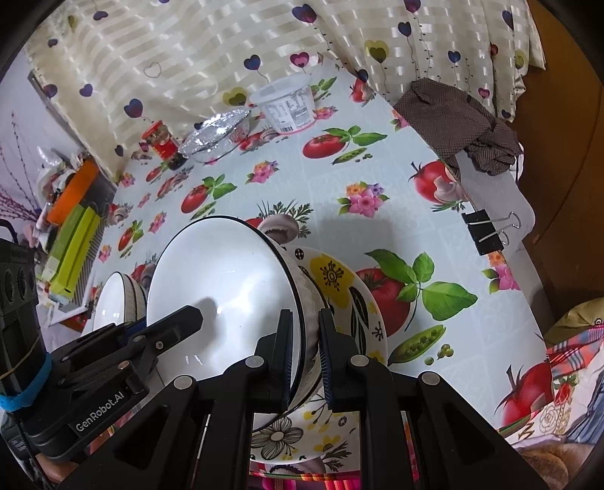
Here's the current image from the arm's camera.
Need the farther of the binder clip located at (487, 230) and the brown cloth located at (461, 121) from the camera. My answer is the brown cloth.
Compared to the surface at (424, 386), how much farther from the lens is the surface at (243, 248)? Roughly 80 mm farther from the camera.
Tell me the distance between the binder clip located at (487, 230) and the flowered plate located at (351, 290). Somewhere around 162 mm.
What's the front-to-back distance from the surface at (194, 328) to the surface at (493, 198), relative to the camera? About 263 mm.
Which has more distance from the camera: the surface at (160, 239) or the flowered plate located at (351, 290)? The surface at (160, 239) is deeper.
Tell me the distance from the viewpoint to the surface at (201, 141). Estimated at 487 mm.
